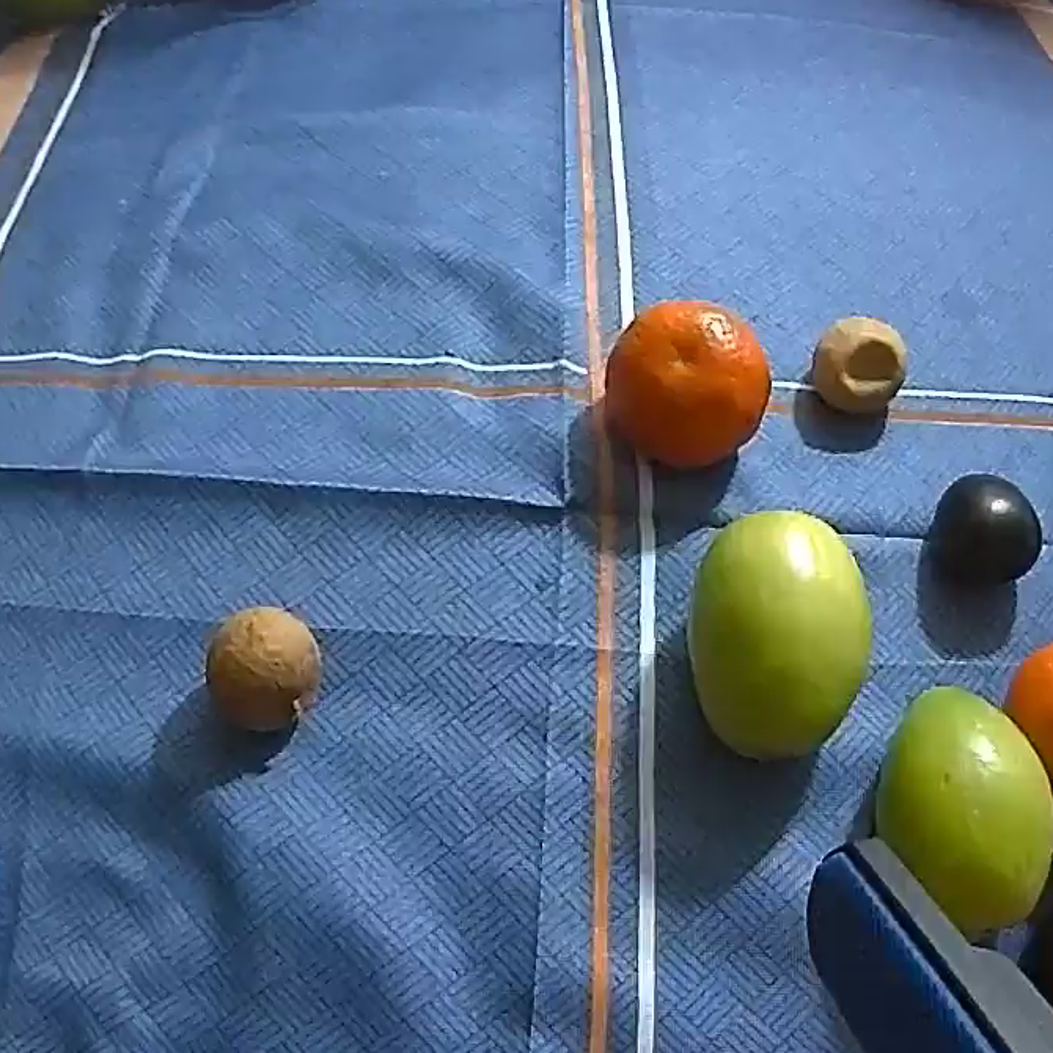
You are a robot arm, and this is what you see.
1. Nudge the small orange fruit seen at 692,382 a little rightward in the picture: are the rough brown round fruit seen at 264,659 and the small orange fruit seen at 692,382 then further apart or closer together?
Further apart.
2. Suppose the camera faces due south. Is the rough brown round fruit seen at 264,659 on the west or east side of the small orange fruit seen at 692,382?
East.
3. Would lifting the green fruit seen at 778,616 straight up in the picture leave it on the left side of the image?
No.
